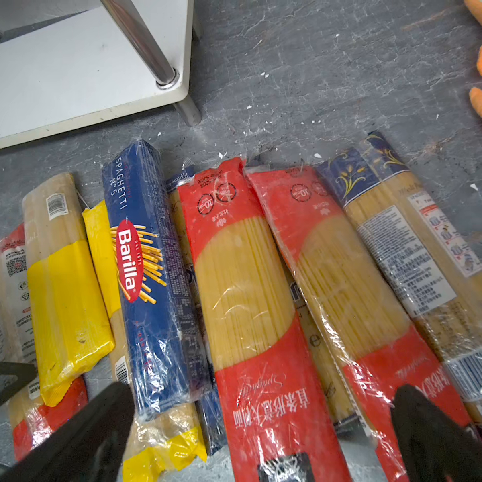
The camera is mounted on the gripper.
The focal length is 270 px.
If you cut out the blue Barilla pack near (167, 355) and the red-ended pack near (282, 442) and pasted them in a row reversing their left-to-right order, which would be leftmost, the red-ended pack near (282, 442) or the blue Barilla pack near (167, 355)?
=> The red-ended pack.
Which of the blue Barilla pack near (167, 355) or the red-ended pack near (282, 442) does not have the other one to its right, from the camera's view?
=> The red-ended pack.
